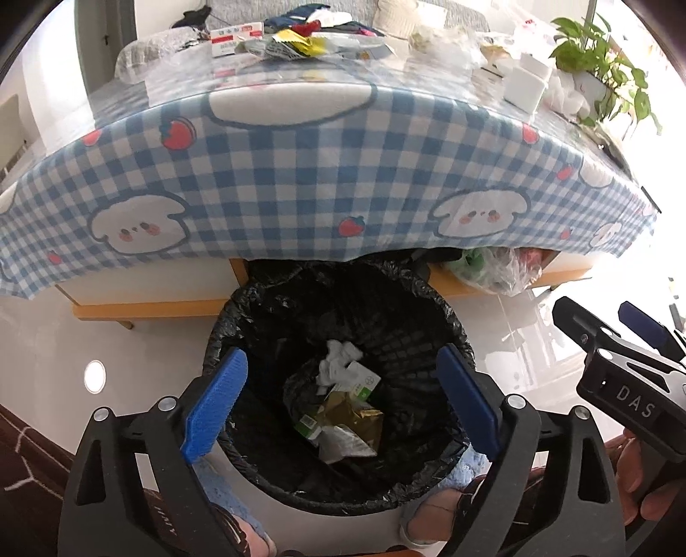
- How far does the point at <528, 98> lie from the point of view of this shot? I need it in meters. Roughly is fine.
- 0.17 meters
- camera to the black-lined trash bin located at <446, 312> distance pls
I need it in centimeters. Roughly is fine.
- 28 centimeters
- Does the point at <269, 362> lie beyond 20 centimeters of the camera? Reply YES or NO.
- YES
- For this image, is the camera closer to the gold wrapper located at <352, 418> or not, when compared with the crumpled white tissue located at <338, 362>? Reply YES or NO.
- YES
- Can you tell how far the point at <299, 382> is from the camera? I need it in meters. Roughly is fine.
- 0.46 meters
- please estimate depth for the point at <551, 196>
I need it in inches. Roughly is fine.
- 8 inches
